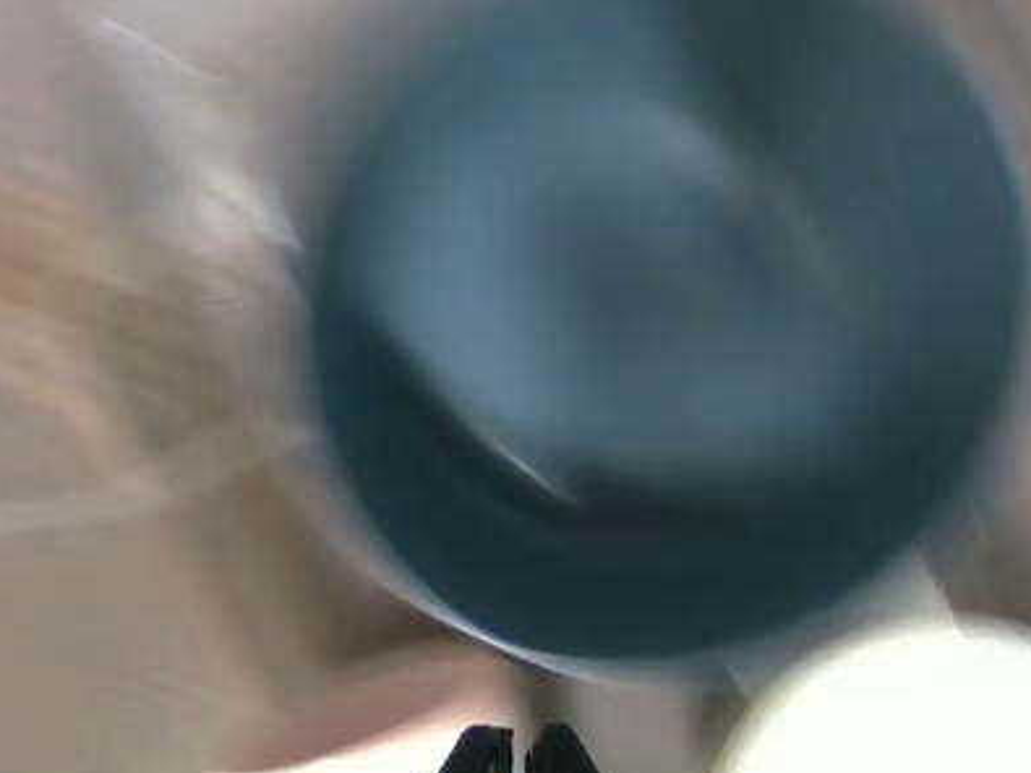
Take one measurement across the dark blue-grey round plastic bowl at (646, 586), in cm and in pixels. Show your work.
Actual size: about 24.2 cm
Edge pixels: (311, 332), (1027, 332)
Size in pixels = 1027 - 311 = 716 px
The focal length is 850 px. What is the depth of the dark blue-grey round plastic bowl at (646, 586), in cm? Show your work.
Depth = focal length * actual size / size in pixels = 850 * 24.2 / 716 = 28.7 cm
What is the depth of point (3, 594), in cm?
28.6
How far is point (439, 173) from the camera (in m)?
0.296
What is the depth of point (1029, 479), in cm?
28.3
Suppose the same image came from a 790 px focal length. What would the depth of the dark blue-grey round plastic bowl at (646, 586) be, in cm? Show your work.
Depth = focal length * actual size / size in pixels = 790 * 24.2 / 716 = 26.7 cm
